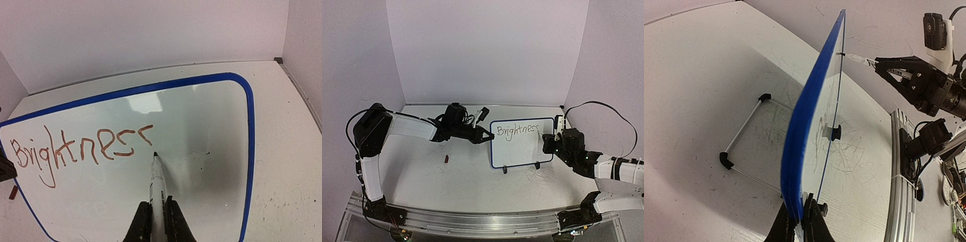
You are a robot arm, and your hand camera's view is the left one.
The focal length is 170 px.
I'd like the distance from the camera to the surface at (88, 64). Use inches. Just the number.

23.6

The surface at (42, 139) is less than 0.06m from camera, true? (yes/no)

no

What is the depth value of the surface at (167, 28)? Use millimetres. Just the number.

465

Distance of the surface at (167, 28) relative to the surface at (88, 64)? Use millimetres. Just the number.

327

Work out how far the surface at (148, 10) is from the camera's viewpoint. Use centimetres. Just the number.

43.1

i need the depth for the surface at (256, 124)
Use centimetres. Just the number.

31.1

